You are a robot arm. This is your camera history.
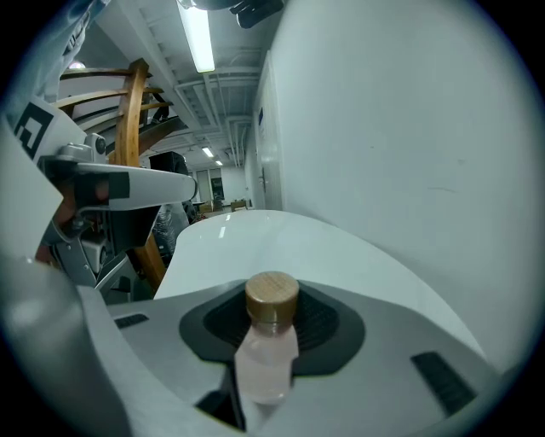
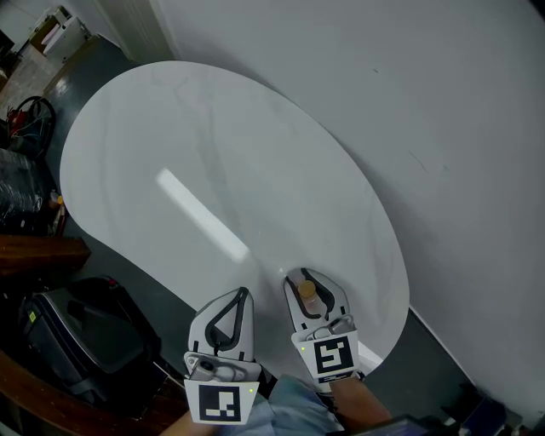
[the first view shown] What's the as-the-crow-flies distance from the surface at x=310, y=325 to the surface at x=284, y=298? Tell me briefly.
approx 0.026 m
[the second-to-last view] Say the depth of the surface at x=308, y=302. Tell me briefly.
I'd say 0.071 m.
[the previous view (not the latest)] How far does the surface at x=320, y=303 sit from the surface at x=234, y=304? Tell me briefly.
My estimate is 0.051 m.
